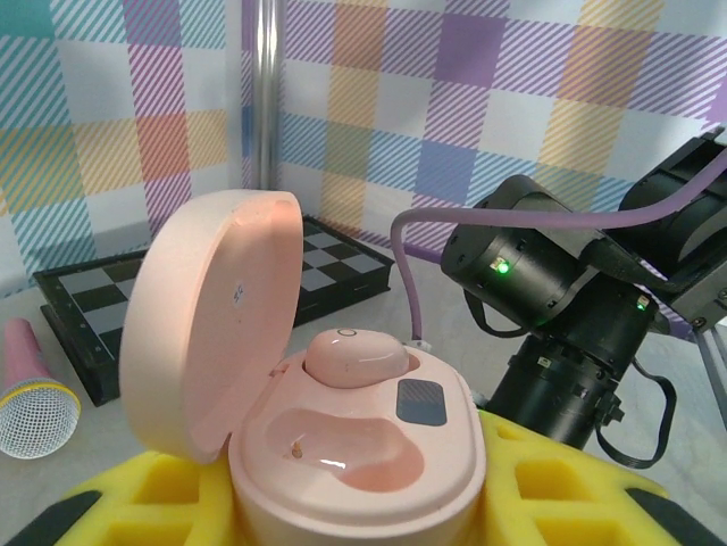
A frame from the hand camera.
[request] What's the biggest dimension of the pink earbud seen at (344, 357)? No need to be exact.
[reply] 2 centimeters
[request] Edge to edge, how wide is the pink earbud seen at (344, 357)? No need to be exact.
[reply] 1 centimeter
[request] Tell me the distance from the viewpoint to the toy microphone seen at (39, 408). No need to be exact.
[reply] 30 centimeters
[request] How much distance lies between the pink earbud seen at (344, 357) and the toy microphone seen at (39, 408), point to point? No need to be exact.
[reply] 32 centimeters
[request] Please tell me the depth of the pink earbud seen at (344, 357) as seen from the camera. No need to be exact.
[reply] 8 centimeters
